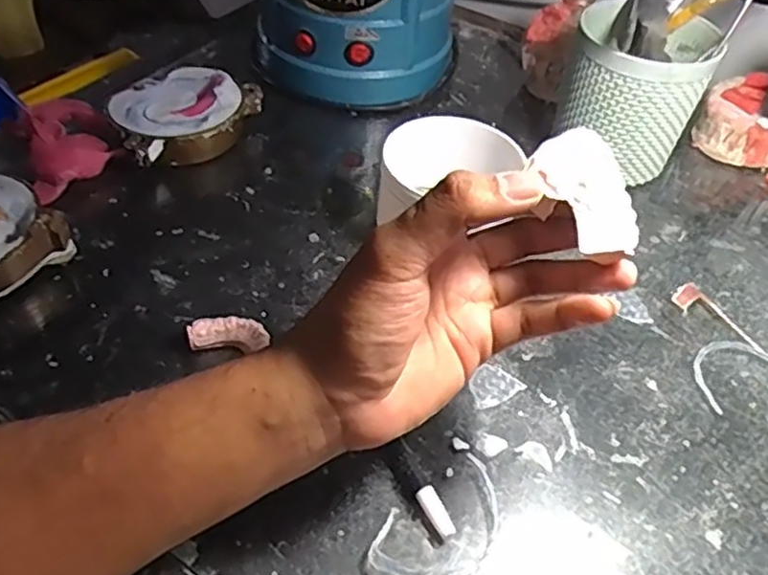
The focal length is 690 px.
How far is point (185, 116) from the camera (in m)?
0.524
